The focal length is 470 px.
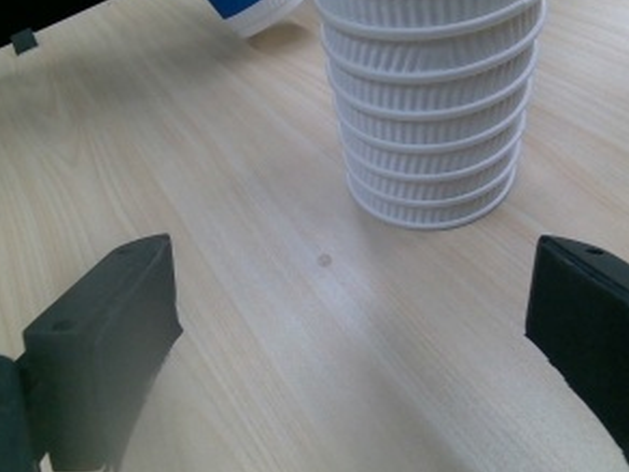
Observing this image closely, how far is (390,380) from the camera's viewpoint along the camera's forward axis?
167 millimetres

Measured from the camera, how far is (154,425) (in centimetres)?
17.2

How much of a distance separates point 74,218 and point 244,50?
6.69 inches

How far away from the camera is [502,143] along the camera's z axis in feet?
0.59

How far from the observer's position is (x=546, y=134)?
0.23m

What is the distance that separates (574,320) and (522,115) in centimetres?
11.9

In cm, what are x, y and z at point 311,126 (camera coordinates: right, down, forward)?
(-0.2, -6.3, 26.7)

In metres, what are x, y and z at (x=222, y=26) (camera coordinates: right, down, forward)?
(-0.073, -0.166, 0.368)

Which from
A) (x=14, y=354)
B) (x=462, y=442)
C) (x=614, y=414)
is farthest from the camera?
(x=14, y=354)

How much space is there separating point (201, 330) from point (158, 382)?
26mm

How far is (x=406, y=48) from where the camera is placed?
14.2cm

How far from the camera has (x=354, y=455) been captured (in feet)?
0.50

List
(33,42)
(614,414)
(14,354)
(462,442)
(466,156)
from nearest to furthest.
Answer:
(614,414) < (462,442) < (466,156) < (14,354) < (33,42)

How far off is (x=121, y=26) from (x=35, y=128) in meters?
0.14

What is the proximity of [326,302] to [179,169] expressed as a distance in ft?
0.42

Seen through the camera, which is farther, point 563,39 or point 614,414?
point 563,39

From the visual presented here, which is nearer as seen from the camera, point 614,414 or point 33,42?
point 614,414

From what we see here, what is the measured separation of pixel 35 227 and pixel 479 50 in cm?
24.1

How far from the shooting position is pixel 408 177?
18.2cm

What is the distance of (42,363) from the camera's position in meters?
0.07

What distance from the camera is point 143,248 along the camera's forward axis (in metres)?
0.09

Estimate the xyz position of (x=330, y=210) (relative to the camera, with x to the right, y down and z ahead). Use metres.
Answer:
(0.008, -0.012, 0.223)
